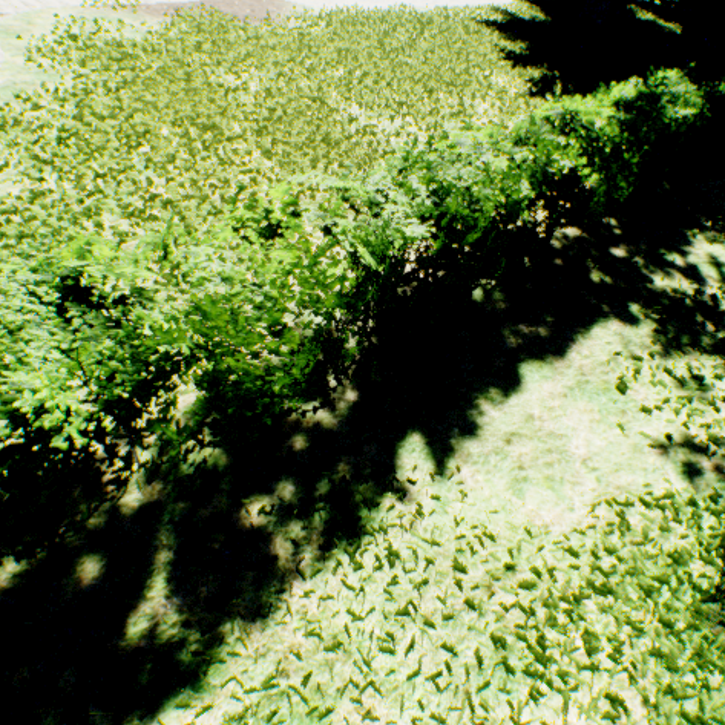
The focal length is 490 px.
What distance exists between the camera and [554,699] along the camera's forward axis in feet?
10.2

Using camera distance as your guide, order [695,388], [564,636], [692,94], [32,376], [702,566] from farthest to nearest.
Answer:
[692,94], [695,388], [702,566], [564,636], [32,376]

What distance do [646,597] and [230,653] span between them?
289 centimetres

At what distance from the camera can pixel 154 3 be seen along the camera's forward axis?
13.2 metres

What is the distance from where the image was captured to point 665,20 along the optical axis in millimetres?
22715

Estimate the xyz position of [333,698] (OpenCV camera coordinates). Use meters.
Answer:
(-0.16, 1.99, 3.14)

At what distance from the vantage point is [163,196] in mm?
6878

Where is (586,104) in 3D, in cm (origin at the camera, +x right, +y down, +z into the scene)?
(332, -383, 678)

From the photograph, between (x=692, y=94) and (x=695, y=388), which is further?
(x=692, y=94)

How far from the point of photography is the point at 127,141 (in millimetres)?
7699

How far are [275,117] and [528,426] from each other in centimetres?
767

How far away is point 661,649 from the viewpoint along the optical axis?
3329 mm

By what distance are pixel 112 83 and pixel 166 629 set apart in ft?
32.1

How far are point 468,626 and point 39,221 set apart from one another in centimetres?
654

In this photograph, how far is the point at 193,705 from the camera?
308cm

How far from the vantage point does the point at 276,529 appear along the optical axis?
388 cm

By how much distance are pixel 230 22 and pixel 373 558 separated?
1449cm

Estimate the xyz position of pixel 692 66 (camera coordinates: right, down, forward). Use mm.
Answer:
(6796, -6108, 9233)

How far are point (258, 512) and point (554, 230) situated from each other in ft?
18.2

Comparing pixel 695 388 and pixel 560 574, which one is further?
pixel 695 388

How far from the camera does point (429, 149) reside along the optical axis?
4.92m

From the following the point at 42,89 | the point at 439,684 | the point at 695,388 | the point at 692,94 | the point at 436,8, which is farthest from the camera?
the point at 436,8

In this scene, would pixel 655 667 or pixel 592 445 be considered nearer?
pixel 655 667
